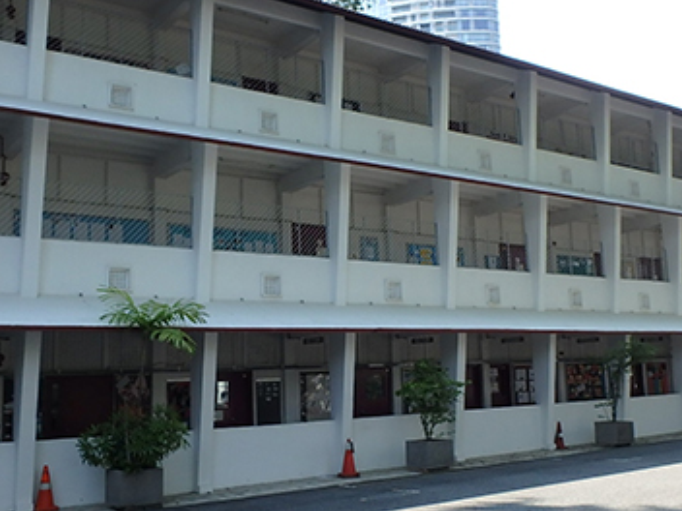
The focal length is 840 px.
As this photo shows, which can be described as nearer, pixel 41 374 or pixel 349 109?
pixel 41 374

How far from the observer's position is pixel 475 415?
1931cm

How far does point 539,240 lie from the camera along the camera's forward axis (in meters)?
20.8

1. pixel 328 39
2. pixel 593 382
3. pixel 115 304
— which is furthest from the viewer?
pixel 593 382

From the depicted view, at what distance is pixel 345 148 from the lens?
18.0 metres

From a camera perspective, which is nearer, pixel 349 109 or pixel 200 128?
pixel 200 128

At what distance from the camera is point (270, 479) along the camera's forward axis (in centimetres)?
1610

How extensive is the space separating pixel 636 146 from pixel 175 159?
16.7 m

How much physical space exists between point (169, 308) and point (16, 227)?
3.48 metres

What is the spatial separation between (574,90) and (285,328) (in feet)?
37.1

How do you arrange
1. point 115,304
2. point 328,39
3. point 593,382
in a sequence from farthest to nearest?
1. point 593,382
2. point 328,39
3. point 115,304

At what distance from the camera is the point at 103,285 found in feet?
48.6

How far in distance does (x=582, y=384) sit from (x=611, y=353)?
4.66 meters

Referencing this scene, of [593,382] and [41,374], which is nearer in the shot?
[41,374]

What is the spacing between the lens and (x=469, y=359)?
74.8ft

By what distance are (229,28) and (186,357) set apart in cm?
698

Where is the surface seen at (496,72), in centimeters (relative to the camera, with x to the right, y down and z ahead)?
(391, -458, 2080)

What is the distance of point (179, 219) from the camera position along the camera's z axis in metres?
17.7

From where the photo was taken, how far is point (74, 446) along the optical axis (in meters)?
14.3

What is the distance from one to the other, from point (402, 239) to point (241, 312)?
6.11 metres

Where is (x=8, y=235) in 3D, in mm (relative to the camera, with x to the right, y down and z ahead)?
(-5782, -355, 15370)

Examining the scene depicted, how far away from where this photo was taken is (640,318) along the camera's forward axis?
75.4 ft

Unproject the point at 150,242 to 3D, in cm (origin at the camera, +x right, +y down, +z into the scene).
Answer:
(-378, -25, 1725)
